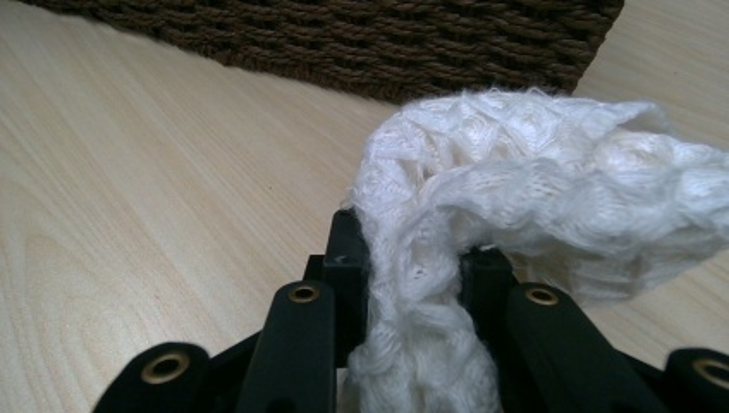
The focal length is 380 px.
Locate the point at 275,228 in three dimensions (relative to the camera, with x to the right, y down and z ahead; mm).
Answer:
(-38, 10, 163)

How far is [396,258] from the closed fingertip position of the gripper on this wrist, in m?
0.034

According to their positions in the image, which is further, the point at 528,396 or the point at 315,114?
the point at 315,114

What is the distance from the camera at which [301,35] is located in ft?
0.619

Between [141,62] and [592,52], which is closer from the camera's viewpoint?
[592,52]

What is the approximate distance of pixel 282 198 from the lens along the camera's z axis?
0.172 m

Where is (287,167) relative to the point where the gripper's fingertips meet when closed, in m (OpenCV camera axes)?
(-0.046, -0.025, 0.069)

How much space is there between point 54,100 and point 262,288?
0.549 feet

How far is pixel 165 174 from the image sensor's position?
178mm

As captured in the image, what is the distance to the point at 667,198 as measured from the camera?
0.237ft

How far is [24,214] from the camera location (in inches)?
6.47

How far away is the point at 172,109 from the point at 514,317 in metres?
0.202

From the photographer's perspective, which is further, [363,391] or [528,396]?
[363,391]

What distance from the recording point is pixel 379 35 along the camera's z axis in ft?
0.581

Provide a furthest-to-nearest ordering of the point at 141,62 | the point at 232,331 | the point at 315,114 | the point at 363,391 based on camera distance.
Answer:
1. the point at 141,62
2. the point at 315,114
3. the point at 232,331
4. the point at 363,391

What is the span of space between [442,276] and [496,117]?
0.039 m

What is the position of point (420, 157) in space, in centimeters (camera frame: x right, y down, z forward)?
(1.3, -1.1, 8.8)

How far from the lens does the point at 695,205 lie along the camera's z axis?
0.233 feet

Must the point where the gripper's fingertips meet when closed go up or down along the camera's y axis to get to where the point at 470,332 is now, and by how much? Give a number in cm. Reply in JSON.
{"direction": "down", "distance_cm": 1.9}

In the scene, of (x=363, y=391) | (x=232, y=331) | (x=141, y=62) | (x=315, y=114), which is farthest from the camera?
(x=141, y=62)

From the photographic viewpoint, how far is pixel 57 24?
0.241 meters

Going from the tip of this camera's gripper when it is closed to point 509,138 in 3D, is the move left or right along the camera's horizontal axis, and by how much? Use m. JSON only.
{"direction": "right", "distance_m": 0.024}

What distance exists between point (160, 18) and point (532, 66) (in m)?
0.202

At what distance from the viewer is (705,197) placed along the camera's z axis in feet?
0.235

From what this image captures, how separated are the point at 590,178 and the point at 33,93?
27.0cm

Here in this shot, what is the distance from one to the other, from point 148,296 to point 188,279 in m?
0.016

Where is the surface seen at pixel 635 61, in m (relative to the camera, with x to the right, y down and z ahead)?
(0.170, -0.091, 0.232)
